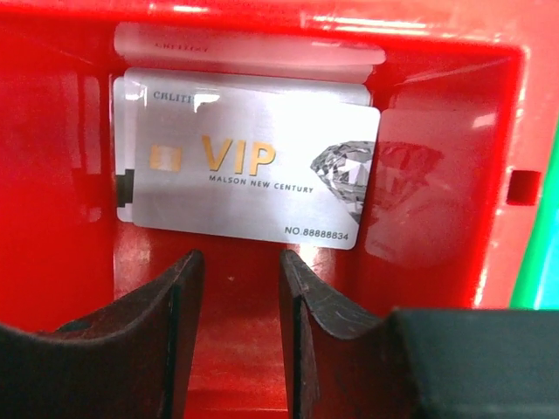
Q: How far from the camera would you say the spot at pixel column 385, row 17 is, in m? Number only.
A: 0.067
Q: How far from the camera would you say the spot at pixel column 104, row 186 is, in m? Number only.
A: 0.134
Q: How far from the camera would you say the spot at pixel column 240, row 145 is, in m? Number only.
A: 0.136
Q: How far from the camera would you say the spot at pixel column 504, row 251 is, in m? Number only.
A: 0.080
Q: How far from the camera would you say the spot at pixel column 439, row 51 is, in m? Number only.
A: 0.075
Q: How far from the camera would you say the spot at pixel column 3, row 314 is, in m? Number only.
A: 0.081
